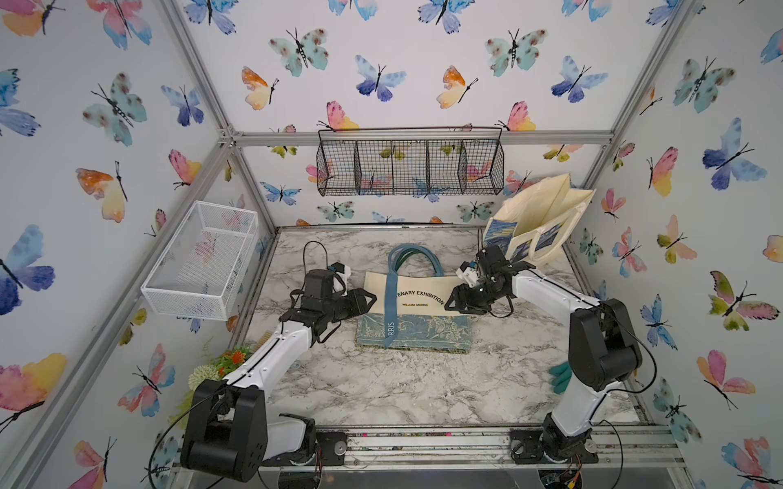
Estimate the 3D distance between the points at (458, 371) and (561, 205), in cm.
62.8
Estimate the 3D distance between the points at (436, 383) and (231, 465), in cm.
55.9
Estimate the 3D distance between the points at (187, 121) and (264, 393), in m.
0.762
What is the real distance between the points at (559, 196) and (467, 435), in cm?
80.1
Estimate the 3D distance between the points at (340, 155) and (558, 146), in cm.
70.5
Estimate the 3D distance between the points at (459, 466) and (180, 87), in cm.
116.5
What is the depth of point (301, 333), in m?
0.580
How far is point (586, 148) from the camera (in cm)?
100.4
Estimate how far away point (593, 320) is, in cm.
49.3
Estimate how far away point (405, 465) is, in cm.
73.8
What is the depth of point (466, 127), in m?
0.962
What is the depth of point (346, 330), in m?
0.960
